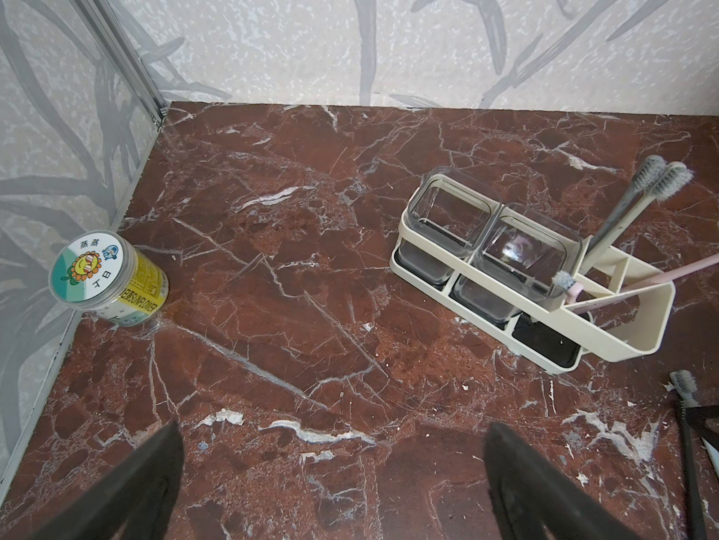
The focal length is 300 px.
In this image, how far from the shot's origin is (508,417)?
34.1 centimetres

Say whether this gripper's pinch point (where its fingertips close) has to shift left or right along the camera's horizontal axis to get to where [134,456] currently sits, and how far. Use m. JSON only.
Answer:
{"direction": "left", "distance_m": 0.050}

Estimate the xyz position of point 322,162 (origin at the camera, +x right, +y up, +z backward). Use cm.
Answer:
(-6.0, 15.7, -46.8)

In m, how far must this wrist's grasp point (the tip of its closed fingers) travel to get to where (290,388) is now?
0.265

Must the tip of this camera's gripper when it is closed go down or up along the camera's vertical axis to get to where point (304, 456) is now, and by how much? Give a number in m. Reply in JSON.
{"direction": "down", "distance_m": 0.133}

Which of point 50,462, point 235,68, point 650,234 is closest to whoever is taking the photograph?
point 50,462

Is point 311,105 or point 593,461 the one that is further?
point 311,105

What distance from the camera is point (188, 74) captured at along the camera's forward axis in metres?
0.490

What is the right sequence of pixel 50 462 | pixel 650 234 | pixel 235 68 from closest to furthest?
pixel 50 462 → pixel 650 234 → pixel 235 68

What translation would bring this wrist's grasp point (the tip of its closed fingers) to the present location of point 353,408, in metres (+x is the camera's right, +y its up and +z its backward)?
(0.001, -0.093, -0.240)

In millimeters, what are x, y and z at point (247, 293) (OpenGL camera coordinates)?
(-147, -28, -380)

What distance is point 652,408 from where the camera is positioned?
0.353 m

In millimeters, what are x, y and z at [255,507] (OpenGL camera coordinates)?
(-105, -222, -294)

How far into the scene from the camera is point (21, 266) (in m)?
0.334

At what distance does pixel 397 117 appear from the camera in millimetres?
510

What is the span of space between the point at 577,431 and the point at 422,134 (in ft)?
1.360

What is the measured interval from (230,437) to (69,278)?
9.04 inches

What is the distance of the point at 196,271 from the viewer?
388mm

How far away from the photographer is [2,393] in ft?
1.054

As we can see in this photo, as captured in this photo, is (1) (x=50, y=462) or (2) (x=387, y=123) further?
(2) (x=387, y=123)

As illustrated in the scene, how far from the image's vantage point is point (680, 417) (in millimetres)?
351

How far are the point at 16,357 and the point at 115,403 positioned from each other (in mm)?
151

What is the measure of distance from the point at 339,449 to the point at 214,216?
330 mm

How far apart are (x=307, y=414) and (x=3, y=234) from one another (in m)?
0.405

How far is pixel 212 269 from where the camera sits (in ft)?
1.281

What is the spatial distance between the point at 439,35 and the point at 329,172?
24.0 centimetres

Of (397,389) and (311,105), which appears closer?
(397,389)
